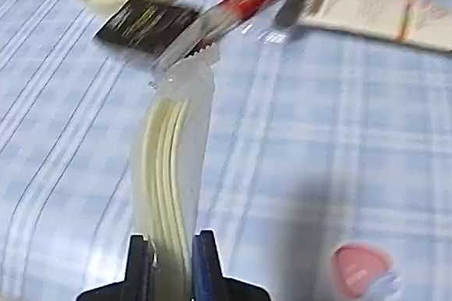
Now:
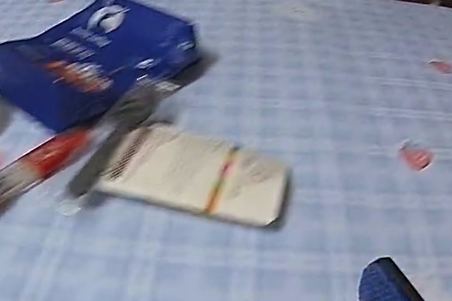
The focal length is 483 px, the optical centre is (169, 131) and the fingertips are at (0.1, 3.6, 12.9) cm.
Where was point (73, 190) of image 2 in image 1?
[279, 23]
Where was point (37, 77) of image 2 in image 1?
out of view
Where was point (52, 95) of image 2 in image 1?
out of view
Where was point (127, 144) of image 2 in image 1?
out of view
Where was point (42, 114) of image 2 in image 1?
out of view
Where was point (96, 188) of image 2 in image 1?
[299, 22]
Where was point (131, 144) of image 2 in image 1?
out of view
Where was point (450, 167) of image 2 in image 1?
out of view
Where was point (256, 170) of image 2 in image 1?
[433, 9]
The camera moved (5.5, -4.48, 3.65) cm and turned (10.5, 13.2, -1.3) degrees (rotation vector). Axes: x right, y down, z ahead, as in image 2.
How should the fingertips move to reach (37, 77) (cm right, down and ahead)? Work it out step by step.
Same point in image 1: out of view, so can't triangulate
Depth ≈ 33.0 cm
Right of the camera ≈ -9.3 cm
Down from the camera ≈ -3.8 cm
From the fingertips = (right, down, depth) − fingertips = (-9.3, -3.8, 33.0) − (0.1, 3.6, 12.9) = (-9.4, -7.4, 20.1) cm
Would the fingertips close on that exact spot? no
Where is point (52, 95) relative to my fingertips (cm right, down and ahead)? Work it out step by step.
Same point in image 1: out of view, so can't triangulate
Depth ≈ 32.4 cm
Right of the camera ≈ -8.0 cm
Down from the camera ≈ -2.5 cm
From the fingertips = (right, down, depth) − fingertips = (-8.0, -2.5, 32.4) − (0.1, 3.6, 12.9) = (-8.1, -6.1, 19.5) cm
Would the fingertips close on that exact spot? no
